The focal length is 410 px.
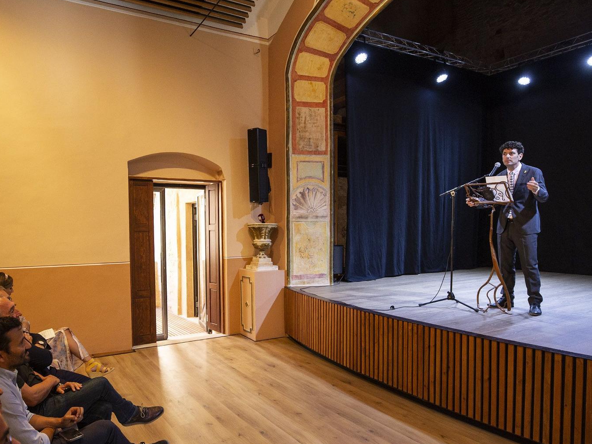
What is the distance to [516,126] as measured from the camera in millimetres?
8432

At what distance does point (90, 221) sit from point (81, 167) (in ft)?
2.02

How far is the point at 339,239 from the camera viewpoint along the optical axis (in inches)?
298

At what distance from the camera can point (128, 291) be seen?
4710mm

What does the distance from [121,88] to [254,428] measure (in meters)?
3.98

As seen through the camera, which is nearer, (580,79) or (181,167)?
(181,167)

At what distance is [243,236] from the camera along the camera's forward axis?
18.2ft

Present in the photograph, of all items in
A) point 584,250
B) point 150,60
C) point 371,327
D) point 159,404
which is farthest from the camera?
point 584,250

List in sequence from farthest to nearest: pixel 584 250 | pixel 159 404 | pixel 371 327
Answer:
1. pixel 584 250
2. pixel 371 327
3. pixel 159 404

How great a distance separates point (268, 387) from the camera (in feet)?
12.2

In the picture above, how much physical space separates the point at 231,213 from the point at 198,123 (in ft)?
4.05

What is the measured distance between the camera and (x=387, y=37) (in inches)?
274

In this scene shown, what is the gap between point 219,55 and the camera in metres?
5.46

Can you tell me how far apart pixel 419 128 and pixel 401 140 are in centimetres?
55

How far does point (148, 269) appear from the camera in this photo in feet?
16.7

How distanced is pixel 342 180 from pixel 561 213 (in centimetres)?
376

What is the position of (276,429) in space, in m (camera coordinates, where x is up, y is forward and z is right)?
(-1.51, 2.94, -0.15)

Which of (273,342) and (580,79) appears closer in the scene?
(273,342)

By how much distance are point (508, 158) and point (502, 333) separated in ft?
5.64

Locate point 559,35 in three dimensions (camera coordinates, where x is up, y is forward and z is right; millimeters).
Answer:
(3005, 7521, 4218)

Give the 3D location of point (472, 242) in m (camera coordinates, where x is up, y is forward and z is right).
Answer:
(-0.44, 8.75, 3.46)

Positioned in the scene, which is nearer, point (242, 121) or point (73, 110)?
point (73, 110)

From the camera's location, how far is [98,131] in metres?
4.57
